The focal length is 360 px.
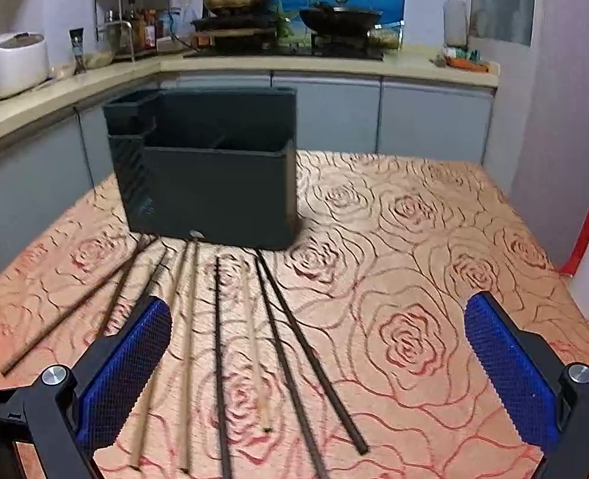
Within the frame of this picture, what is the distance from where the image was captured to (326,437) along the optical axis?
219 millimetres

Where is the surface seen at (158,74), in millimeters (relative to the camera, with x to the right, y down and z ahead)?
(-514, -591, 1175)

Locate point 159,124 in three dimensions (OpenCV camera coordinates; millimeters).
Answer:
(-155, -125, 376)

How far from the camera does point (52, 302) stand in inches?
12.46

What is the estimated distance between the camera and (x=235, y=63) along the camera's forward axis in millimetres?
1117

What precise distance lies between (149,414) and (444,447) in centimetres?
20.7

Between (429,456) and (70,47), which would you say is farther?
(70,47)

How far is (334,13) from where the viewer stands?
1.067 meters

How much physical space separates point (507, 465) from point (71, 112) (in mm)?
1092

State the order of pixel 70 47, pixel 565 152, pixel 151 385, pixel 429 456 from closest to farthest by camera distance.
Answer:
pixel 429 456
pixel 151 385
pixel 565 152
pixel 70 47

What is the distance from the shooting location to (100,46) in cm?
124.2

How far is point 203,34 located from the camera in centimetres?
115.7

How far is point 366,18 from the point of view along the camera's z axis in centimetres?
112.2

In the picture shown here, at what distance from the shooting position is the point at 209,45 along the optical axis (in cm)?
149.1

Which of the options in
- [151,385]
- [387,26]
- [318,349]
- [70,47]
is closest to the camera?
[151,385]

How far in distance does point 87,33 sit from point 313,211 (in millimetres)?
1385

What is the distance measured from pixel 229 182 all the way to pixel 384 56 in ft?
3.632

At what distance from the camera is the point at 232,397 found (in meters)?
0.248

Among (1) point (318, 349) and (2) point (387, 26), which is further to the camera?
(2) point (387, 26)

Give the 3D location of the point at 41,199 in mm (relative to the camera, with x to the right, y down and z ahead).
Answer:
(-649, -81, 761)

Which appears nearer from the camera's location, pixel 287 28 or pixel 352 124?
pixel 352 124

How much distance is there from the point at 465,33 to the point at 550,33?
2.388 ft

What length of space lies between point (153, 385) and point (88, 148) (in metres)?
0.900
